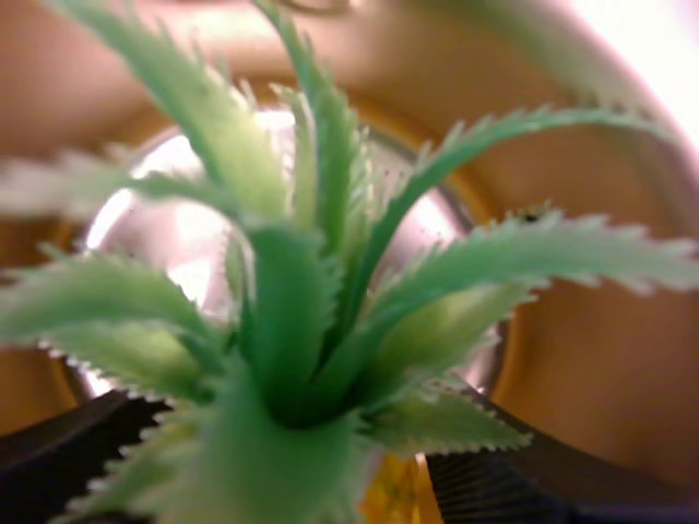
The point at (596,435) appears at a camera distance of 13.9 centimetres.
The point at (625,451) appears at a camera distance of 13.9 centimetres.
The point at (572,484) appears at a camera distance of 5.8 centimetres.
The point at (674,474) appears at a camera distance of 13.7 centimetres.
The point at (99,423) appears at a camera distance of 7.7 centimetres.
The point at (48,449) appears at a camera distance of 6.6 centimetres.
